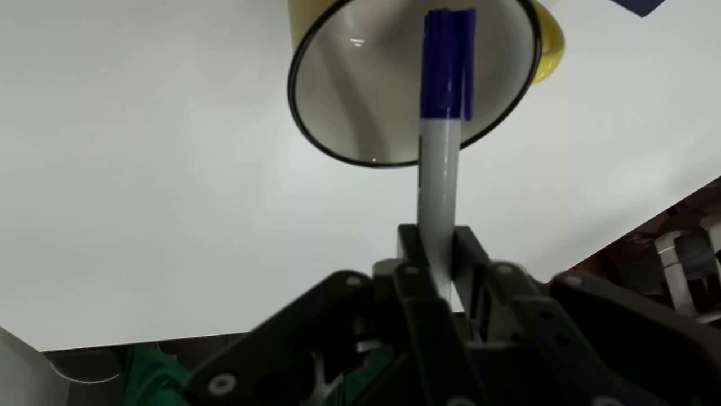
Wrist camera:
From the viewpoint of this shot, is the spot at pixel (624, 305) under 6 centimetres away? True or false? False
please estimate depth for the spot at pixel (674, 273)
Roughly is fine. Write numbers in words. One hundred seventy-two centimetres
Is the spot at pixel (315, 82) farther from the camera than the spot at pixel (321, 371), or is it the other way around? The spot at pixel (315, 82)
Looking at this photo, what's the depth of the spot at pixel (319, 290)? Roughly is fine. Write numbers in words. Twelve centimetres
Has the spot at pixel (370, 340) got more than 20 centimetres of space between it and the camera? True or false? False
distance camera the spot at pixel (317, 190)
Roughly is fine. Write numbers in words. Thirty-six centimetres
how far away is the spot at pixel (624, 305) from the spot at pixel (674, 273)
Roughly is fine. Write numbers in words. Two hundred four centimetres
